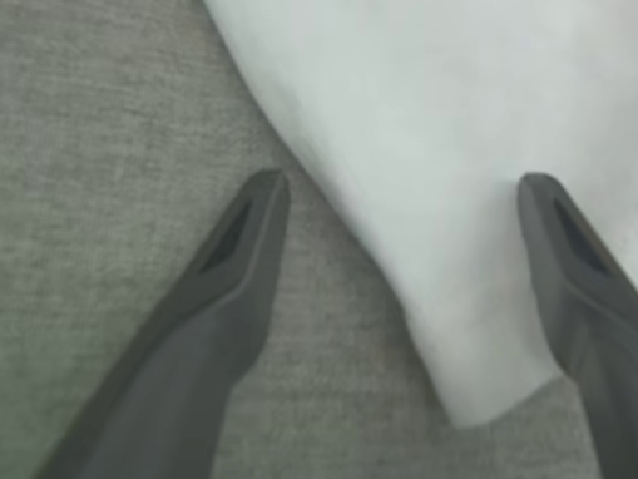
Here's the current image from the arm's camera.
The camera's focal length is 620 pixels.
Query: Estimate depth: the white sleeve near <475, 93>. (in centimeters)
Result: 10.9 centimeters
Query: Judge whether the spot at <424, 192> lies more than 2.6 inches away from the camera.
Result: yes
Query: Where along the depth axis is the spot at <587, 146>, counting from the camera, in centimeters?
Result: 10.9 centimeters
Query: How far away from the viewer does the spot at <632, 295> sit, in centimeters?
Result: 7.5 centimeters
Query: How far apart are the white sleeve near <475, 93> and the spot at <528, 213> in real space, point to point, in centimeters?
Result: 2.8 centimeters
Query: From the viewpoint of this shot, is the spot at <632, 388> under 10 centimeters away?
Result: yes
